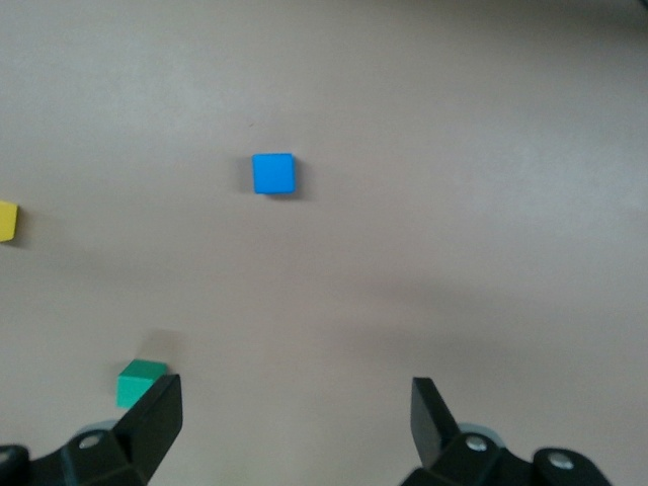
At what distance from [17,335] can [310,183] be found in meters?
0.48

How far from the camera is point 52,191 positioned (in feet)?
1.74

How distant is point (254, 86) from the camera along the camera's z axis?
1.700 feet

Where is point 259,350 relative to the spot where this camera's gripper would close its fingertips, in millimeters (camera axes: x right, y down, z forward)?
(-89, 99, 422)

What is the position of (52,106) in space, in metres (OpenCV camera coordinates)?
(-0.362, -0.182, 0.511)

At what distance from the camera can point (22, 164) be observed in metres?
0.52

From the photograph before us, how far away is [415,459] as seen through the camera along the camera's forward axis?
62.9 centimetres

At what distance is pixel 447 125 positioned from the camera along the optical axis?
21.16 inches

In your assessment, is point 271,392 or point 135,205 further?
point 271,392

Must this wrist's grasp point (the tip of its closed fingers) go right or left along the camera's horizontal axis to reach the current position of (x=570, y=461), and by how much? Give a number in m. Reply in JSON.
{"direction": "right", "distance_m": 0.070}

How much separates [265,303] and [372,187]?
0.741 ft

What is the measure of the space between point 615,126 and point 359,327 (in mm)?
462

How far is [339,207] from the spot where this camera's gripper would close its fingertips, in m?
0.41

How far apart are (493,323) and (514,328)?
3.5 cm

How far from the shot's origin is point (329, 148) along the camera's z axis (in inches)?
21.15

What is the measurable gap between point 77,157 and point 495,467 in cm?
59.7

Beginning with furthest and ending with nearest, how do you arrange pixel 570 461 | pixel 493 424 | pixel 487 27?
pixel 493 424 > pixel 487 27 > pixel 570 461

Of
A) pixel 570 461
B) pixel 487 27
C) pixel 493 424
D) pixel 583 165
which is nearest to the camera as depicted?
pixel 570 461

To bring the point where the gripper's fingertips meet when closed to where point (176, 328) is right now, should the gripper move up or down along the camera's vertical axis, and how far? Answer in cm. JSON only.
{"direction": "down", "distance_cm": 6.4}

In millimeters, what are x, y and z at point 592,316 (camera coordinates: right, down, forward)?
(410, 111, 598)

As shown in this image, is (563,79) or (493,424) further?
(493,424)

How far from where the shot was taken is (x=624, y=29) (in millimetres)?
524

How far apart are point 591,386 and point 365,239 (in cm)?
43.9

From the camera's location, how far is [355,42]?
51.3 centimetres

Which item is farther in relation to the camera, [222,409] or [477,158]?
[222,409]

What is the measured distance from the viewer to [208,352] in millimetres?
583

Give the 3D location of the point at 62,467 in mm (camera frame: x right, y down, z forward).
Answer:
(-68, 57, 99)
